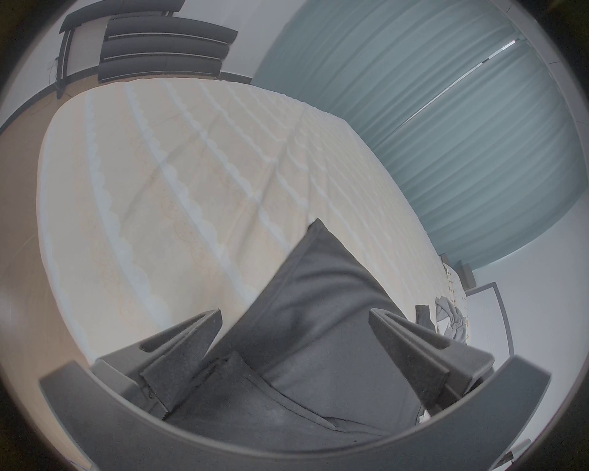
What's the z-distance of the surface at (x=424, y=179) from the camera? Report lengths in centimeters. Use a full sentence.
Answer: Relative to the camera, the surface at (x=424, y=179) sits at a depth of 111.2 cm.
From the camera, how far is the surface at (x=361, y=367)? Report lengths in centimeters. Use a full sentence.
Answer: From the viewpoint of this photo, the surface at (x=361, y=367) is 16.9 cm away.
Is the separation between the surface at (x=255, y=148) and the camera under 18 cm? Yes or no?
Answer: no
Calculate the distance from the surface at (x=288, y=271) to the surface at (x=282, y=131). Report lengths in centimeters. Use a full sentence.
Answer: The distance from the surface at (x=288, y=271) to the surface at (x=282, y=131) is 32.3 cm.
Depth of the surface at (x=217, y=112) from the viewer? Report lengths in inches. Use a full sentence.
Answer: The z-distance from the camera to the surface at (x=217, y=112) is 9.2 in.
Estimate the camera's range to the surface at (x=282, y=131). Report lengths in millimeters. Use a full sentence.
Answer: From where the picture was taken, the surface at (x=282, y=131) is about 330 mm away.
